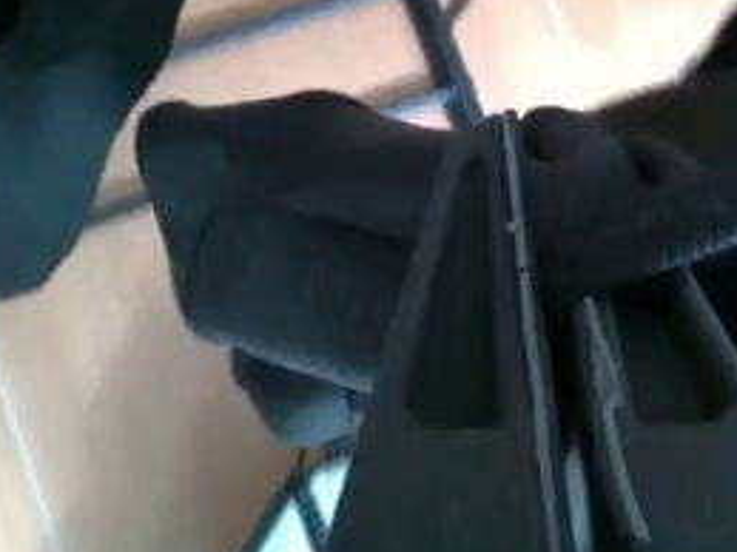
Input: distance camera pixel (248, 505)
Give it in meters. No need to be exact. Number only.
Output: 1.18
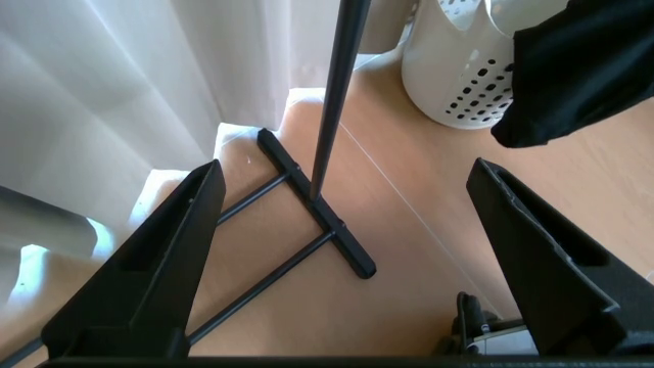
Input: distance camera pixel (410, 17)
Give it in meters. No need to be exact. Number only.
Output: 0.78
